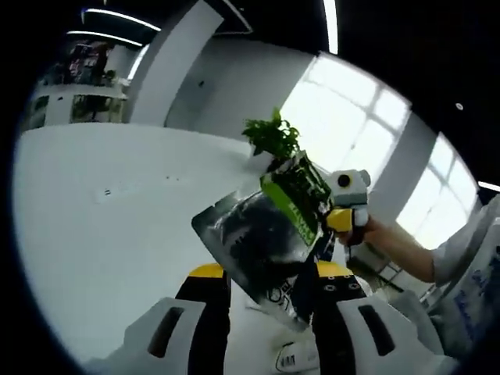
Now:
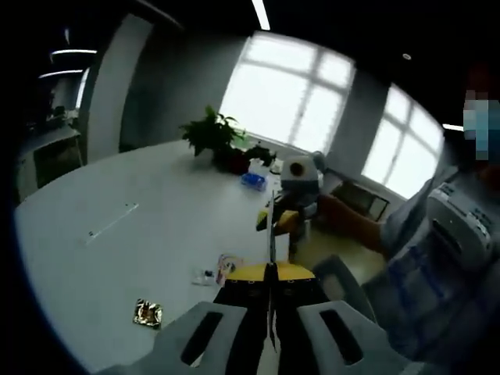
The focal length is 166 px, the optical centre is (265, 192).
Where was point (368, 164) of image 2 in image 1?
[405, 211]
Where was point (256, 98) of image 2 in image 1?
[313, 120]
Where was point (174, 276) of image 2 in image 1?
hidden
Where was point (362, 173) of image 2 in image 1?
[397, 220]
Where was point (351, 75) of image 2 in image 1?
[405, 117]
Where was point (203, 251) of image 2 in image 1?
hidden
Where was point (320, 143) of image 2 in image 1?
hidden
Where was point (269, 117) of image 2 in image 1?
[322, 142]
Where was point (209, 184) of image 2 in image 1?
hidden
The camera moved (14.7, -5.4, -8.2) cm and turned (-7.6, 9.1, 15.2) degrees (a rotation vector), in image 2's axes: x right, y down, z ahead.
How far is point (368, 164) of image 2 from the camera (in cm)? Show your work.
In image 1: (405, 211)
Lens distortion: too large to triangulate
Depth by eye: about 220.9 cm
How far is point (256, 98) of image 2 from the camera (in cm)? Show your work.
In image 1: (313, 120)
Lens distortion: too large to triangulate
Depth by eye: about 212.4 cm
